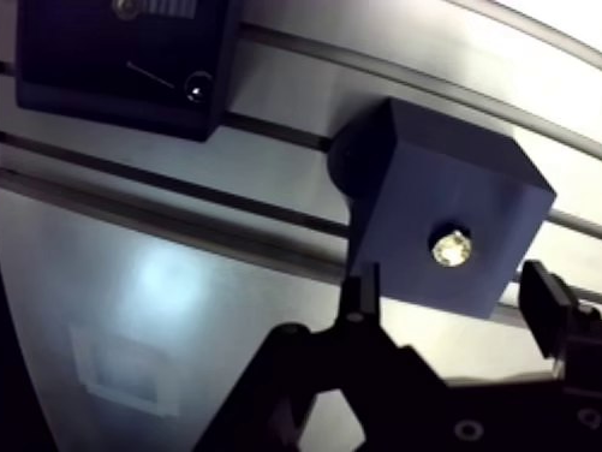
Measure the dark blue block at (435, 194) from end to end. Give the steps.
True size ≈ 9.4 cm
Endpoints: (399, 299), (461, 120)
Apparent size = sqrt((461 - 399)^2 + (299 - 120)^2) = 189 px
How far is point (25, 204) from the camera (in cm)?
25.0
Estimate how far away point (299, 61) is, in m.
0.226
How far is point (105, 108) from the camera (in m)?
0.203
